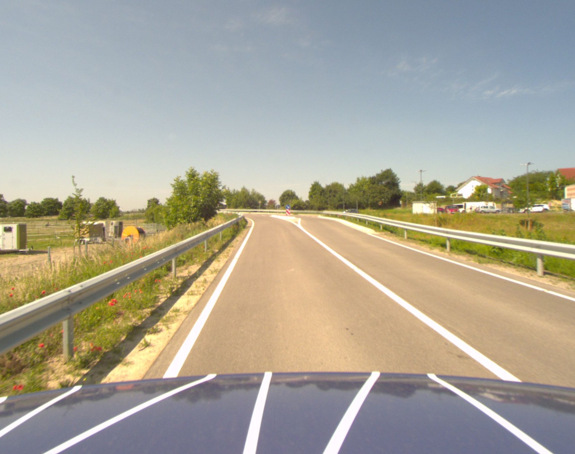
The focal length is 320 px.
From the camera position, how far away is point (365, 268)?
8393 mm

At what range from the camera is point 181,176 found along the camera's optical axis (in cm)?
2284

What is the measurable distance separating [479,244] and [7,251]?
33.2 m

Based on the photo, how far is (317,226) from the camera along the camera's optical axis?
2367cm

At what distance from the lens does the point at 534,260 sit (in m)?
8.81

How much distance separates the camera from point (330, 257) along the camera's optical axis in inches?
399

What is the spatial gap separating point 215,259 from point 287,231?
385 inches

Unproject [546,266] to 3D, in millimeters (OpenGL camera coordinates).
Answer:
(6413, -961, -8382)

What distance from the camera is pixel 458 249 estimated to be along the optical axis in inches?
464

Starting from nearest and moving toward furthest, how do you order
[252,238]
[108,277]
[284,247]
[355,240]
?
1. [108,277]
2. [284,247]
3. [355,240]
4. [252,238]

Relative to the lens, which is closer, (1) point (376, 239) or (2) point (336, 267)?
(2) point (336, 267)

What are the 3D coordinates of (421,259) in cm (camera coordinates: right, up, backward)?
(410, -100, -1018)

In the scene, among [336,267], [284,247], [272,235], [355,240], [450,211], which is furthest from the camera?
[450,211]

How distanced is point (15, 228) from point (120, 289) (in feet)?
95.4

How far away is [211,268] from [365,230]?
13.5 m

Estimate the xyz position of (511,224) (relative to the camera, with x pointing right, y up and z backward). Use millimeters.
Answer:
(28240, 402, -42247)

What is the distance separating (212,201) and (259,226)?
5590 mm

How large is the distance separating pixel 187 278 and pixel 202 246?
2.18 meters

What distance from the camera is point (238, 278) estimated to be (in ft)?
25.1

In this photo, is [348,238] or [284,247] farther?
[348,238]

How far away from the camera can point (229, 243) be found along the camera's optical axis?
1476cm

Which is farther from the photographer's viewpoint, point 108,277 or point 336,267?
point 336,267

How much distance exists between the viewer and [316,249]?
11860 mm
